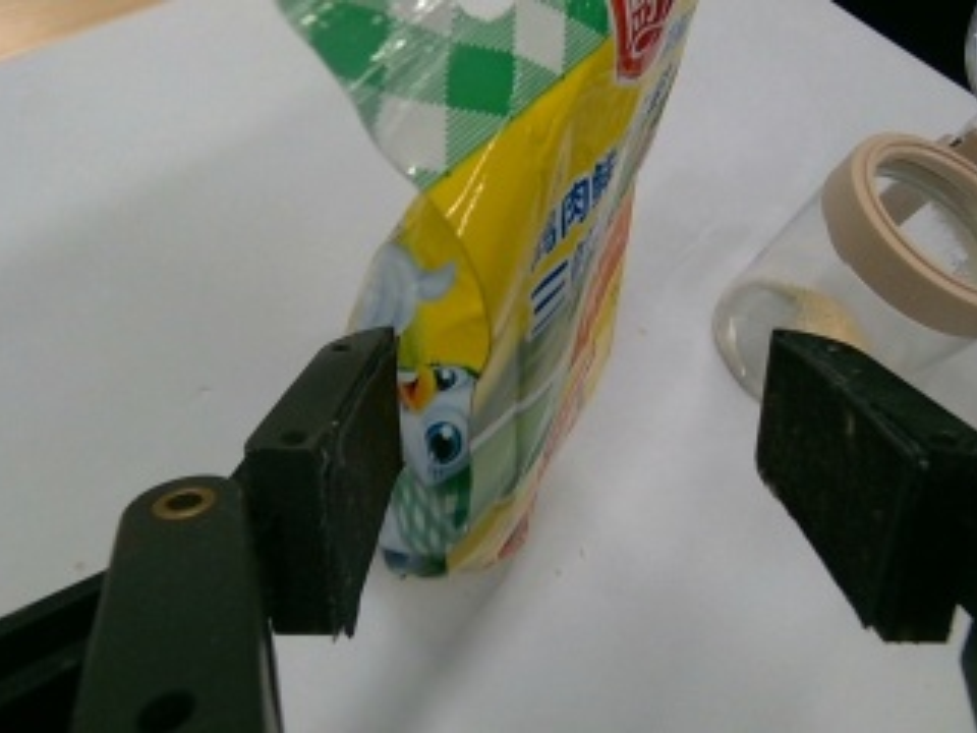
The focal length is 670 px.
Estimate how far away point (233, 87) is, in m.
0.29
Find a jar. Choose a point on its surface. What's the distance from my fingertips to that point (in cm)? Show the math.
Where the fingertips would meet: pixel (575, 378), depth ≈ 11.2 cm
Jar: pixel (905, 267), depth ≈ 20.9 cm
Forward = object depth - fingertip depth = 20.9 - 11.2 = 9.7 cm
Right of the fingertips ≈ 11.4 cm
Down from the fingertips ≈ -3.4 cm
Distance = √(forward² + right² + down²) = √(9.7² + 11.4² + (-3.4)²) = 15.3 cm
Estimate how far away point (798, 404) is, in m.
0.09
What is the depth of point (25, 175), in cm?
24.1
